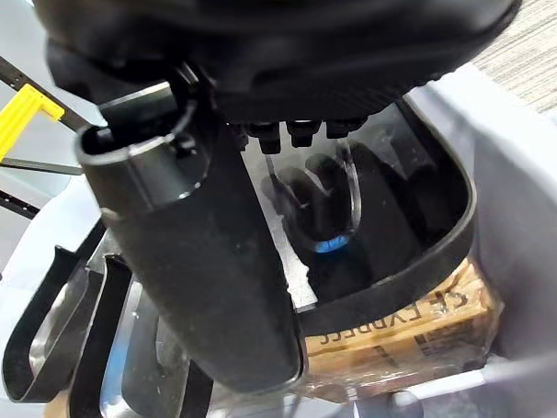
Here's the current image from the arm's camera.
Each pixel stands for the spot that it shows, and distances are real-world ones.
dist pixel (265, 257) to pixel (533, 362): 8.2 inches.
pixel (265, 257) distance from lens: 2.9 inches.
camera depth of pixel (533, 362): 6.7 inches.
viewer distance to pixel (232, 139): 2.5 inches.
